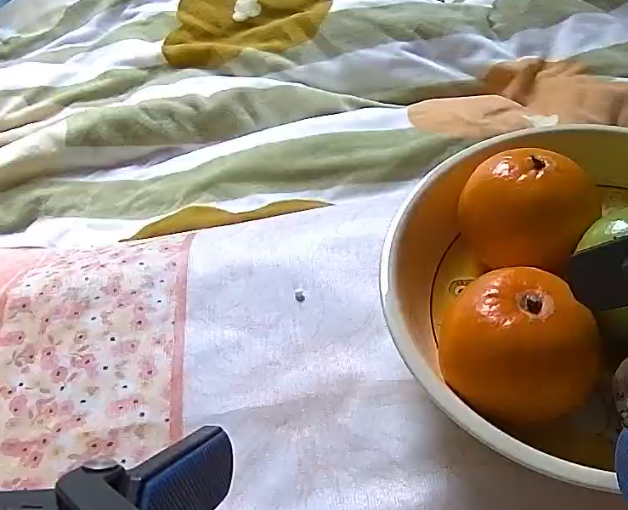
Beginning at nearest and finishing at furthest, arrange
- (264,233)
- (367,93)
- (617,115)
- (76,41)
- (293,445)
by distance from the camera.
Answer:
(293,445), (264,233), (617,115), (367,93), (76,41)

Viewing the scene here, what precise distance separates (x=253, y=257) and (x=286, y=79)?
52.5 cm

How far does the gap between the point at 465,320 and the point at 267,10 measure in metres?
0.76

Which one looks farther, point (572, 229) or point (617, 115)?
point (617, 115)

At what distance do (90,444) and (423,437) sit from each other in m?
0.14

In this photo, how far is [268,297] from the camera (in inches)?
11.64

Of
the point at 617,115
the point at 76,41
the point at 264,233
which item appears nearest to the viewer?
the point at 264,233

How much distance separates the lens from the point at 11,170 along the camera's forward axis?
74.3 cm

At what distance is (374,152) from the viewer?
635mm

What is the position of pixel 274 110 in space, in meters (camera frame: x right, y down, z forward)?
(-0.050, -0.170, 0.740)

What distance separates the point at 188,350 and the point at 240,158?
0.42 metres

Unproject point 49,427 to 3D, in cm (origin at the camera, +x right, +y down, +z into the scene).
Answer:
(-12.1, 7.5, 26.1)

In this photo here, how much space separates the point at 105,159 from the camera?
74.2 cm

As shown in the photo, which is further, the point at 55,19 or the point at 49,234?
the point at 55,19

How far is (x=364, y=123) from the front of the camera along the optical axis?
672 mm

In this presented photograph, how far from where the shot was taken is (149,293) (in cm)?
31.0

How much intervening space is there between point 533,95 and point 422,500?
606 millimetres

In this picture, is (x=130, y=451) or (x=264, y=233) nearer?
(x=130, y=451)

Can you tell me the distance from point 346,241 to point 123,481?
8.67 inches

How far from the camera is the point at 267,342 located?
0.28 m

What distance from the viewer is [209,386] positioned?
264 millimetres

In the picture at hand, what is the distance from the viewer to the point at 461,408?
19.8 centimetres

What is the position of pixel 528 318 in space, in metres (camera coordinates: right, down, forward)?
(0.070, 0.021, 0.198)
